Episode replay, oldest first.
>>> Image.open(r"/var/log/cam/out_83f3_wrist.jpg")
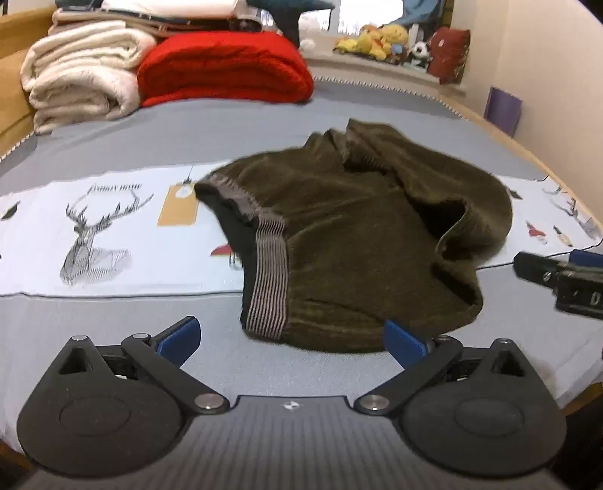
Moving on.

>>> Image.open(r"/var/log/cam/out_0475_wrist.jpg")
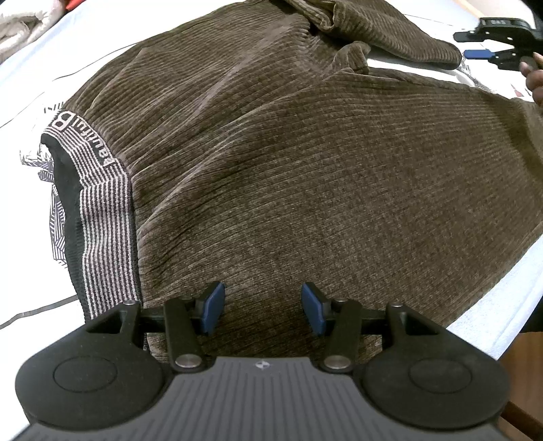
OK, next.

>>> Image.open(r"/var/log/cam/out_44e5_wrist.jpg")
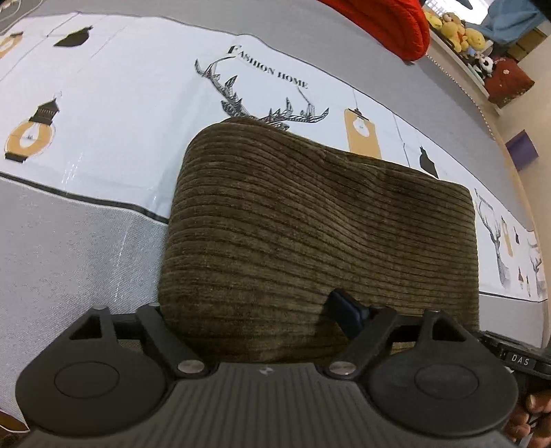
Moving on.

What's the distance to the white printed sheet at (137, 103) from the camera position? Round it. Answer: approx. 0.21m
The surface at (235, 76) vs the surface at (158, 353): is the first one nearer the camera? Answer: no
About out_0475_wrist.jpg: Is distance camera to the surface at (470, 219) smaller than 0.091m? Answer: no
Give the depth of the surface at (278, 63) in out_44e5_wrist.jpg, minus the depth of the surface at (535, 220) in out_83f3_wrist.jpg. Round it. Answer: -0.17m
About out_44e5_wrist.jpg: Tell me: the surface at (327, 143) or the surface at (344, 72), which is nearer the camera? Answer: the surface at (327, 143)
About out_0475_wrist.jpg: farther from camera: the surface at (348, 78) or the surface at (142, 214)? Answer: the surface at (348, 78)
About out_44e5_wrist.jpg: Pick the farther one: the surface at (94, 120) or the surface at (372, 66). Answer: the surface at (372, 66)
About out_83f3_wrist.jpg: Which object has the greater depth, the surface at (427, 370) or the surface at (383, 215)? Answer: the surface at (383, 215)
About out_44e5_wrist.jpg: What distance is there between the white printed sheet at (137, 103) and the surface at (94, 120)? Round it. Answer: approx. 0.05m
